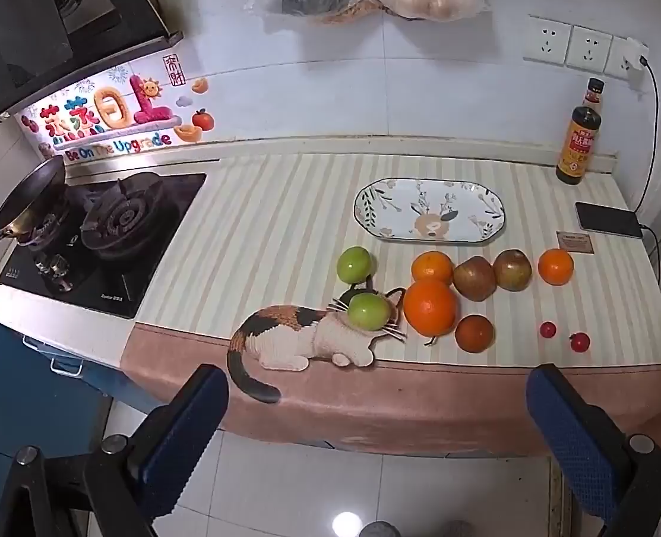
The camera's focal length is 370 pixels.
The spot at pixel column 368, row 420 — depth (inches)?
19.0in or so.
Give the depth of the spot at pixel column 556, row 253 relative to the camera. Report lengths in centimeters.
52.2cm, roughly.
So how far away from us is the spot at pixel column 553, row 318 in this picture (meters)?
The camera is 0.499m from the spot at pixel column 553, row 318.
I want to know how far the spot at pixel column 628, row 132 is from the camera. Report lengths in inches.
22.6in.
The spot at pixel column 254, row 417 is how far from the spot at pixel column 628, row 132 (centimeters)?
96.5cm
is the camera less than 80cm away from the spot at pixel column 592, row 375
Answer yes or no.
Yes.
